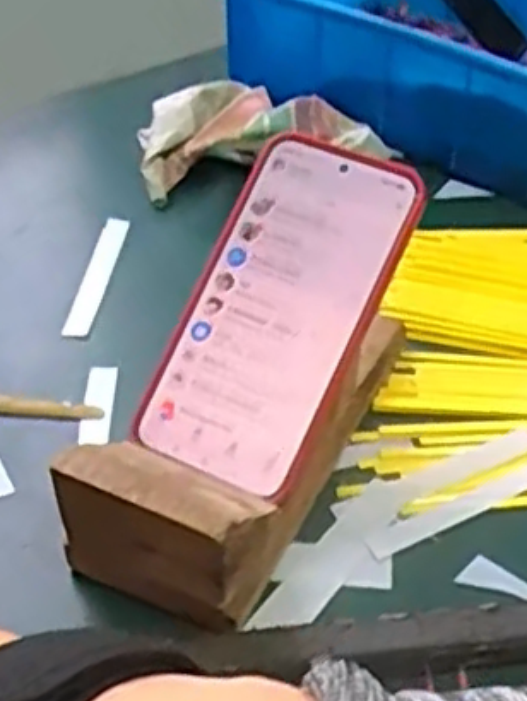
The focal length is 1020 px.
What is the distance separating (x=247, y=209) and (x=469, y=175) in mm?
235

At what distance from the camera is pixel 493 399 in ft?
1.697

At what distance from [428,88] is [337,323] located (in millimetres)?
252

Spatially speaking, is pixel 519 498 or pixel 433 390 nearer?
pixel 519 498

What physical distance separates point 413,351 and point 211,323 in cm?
12.7

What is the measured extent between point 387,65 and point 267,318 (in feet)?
0.872

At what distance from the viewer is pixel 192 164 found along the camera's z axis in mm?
658

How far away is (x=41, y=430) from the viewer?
0.498 metres

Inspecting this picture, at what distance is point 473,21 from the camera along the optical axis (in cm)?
80.5

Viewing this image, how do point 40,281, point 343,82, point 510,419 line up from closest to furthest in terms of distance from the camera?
point 510,419 → point 40,281 → point 343,82

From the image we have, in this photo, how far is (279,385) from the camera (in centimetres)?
45.0

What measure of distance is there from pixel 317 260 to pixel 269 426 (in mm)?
79

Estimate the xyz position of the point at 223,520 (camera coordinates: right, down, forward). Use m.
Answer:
(-0.015, 0.065, 0.382)

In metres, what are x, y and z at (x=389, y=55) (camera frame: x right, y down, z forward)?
(0.079, -0.183, 0.652)

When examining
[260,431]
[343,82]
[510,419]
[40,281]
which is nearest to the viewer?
[260,431]

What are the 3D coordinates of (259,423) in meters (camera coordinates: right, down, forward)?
(-0.002, 0.032, 0.447)

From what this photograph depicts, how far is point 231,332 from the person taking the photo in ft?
1.524

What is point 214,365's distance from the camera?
46.2cm

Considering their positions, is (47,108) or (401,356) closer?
(401,356)

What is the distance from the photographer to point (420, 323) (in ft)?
1.798

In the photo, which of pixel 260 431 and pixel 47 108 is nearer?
pixel 260 431

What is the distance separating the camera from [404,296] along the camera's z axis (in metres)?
0.566
